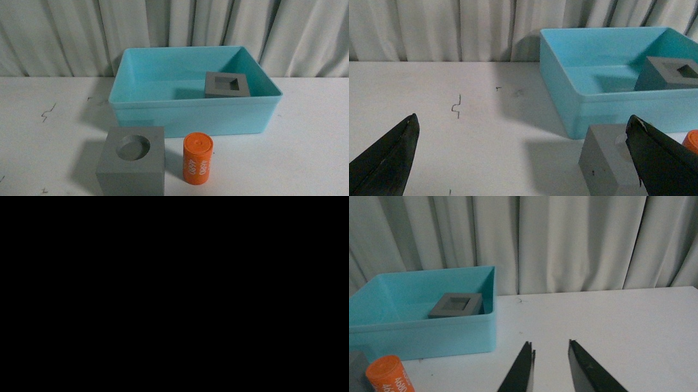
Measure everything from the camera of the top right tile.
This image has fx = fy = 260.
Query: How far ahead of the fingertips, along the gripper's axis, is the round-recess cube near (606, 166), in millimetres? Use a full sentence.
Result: The fingertips would draw even with the round-recess cube near (606, 166) after a forward move of 119 millimetres.
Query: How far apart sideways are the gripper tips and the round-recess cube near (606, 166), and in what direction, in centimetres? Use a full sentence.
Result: The lateral move that lines the hand up with the round-recess cube near (606, 166) is 12.3 centimetres to the right.
